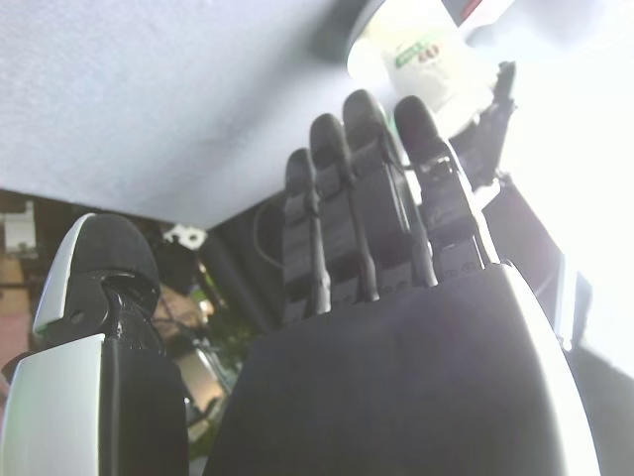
Length of the straight line joining the spot at (x=175, y=17) and the spot at (x=304, y=95)?
(1) 22 in
(2) 14 in
(3) 9 in
Answer:
3
I want to know how far the spot at (x=50, y=134) is from the spot at (x=148, y=62).
(1) 3 in
(2) 4 in
Answer:
2
In this picture, how far from the camera is the spot at (x=304, y=95)?
(1) 26 in
(2) 17 in
(3) 11 in
(4) 7 in
Answer:
2
How do the spot at (x=547, y=80) and the spot at (x=175, y=17) compare, which is closer to the camera?
(1) the spot at (x=175, y=17)
(2) the spot at (x=547, y=80)
Answer:
1
Can you measure the spot at (x=311, y=93) to the spot at (x=547, y=80)?
(1) 27 in
(2) 15 in
Answer:
2
quick q: the spot at (x=50, y=134) farther from cam than the spot at (x=172, y=188)?
(1) Yes
(2) No
Answer:
2
How far into the scene is the spot at (x=311, y=93), counting from the camera?
(1) 71 in
(2) 17 in
(3) 35 in
Answer:
2
what depth is the spot at (x=148, y=62) at
(1) 45 in
(2) 17 in
(3) 27 in
(4) 10 in
Answer:
4
